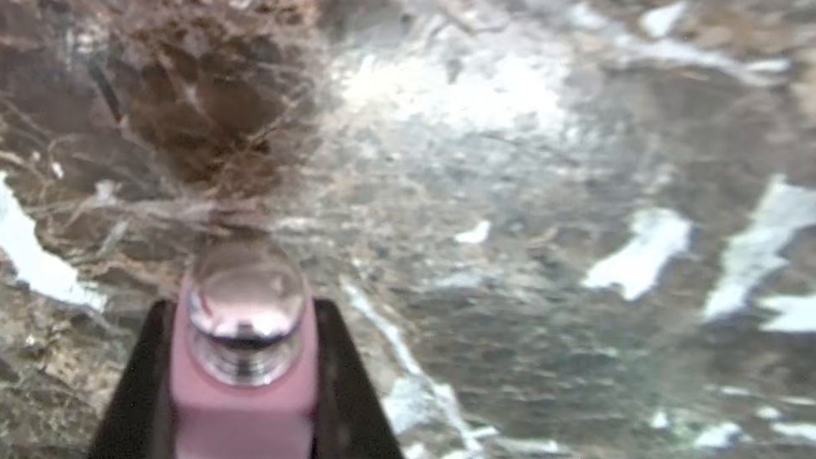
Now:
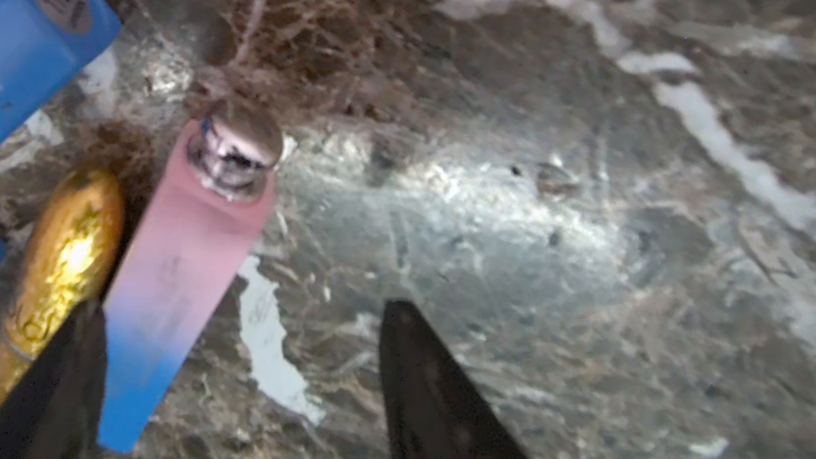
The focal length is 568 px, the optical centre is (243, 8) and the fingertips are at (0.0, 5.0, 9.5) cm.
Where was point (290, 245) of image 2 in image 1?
[0, 126]
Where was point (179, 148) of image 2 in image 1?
out of view
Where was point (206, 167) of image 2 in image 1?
out of view
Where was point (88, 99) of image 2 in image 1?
out of view
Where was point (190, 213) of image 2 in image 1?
out of view
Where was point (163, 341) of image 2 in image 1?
out of view
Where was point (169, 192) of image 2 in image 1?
out of view
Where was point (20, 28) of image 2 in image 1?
out of view
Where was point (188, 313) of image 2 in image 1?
out of view
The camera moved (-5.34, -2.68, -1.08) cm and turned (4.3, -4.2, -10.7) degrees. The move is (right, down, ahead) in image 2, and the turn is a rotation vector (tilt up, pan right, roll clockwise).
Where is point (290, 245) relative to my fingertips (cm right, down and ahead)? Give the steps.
In image 1: (0, 126)
Lens distortion: small
With the camera's turn undone = (0, 126) rotated by (-4.3, 4.2, 10.7) degrees = (23, 124)
Shift in x = 23 - 290 = -267 px
Pixels from centre = 23 - 243 = -220 px
Depth = (focal length * move right - pixels from centre * move ahead) / shift = (568 * (-5.34) - (-220) * (-1.08)) / (-267) = (-3033.12 - 237.6) / (-267) = -3270.72 / (-267) = 12.2 cm
Right of the camera: about 1.0 cm
Down from the camera: about 4.8 cm
From the fingertips = (right, down, depth) - fingertips = (1.0, 4.8, 12.2) - (0.0, 5.0, 9.5) = (1.0, -0.2, 2.7) cm
Would the fingertips close on that exact spot? no
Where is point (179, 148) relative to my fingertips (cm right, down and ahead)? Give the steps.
In image 1: out of view, so can't triangulate
Depth: about 10.5 cm
Right of the camera: about -1.2 cm
Down from the camera: about 2.4 cm
From the fingertips = (right, down, depth) - fingertips = (-1.2, 2.4, 10.5) - (0.0, 5.0, 9.5) = (-1.2, -2.6, 1.0) cm
Would the fingertips close on that exact spot? no
